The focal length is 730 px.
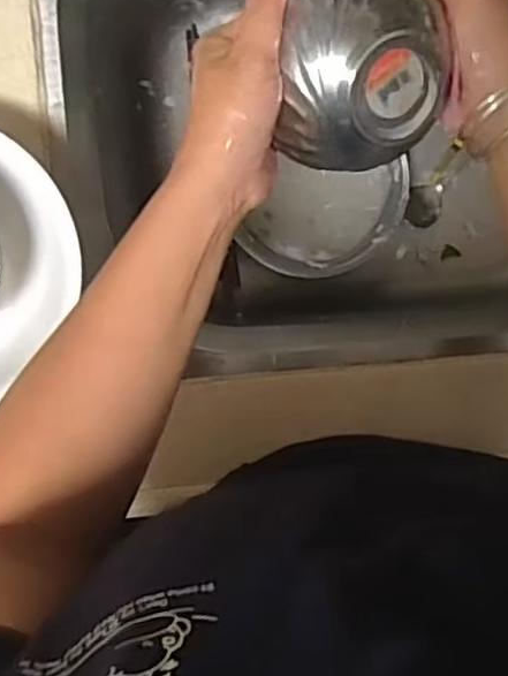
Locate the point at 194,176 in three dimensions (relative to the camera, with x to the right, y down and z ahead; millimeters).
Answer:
(-29, -83, 375)

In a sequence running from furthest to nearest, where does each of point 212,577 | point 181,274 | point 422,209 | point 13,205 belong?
point 422,209 > point 13,205 > point 181,274 > point 212,577

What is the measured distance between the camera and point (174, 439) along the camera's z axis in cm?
50.5

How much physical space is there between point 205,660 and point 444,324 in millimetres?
448

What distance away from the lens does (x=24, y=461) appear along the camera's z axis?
14.05 inches

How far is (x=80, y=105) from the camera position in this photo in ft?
1.836

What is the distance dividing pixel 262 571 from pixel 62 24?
0.452 meters

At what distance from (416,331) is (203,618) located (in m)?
0.428

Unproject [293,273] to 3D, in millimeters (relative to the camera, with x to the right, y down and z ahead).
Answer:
(41, -63, 703)

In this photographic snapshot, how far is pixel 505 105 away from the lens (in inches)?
15.35

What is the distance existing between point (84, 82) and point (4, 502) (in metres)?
0.342

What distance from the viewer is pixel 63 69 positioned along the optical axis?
0.551m

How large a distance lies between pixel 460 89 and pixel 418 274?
1.081ft

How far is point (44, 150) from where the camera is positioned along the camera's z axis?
55.1 centimetres

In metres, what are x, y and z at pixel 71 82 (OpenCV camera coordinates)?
(-0.132, -0.191, 0.555)

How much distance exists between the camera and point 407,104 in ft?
1.241

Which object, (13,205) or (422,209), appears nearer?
(13,205)

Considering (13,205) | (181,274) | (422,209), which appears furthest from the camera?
(422,209)

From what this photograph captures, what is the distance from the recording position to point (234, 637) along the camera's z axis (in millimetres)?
232

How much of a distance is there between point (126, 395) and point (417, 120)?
213 millimetres

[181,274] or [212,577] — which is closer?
[212,577]

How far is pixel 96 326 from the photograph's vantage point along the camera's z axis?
372 millimetres

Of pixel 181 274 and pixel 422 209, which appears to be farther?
pixel 422 209
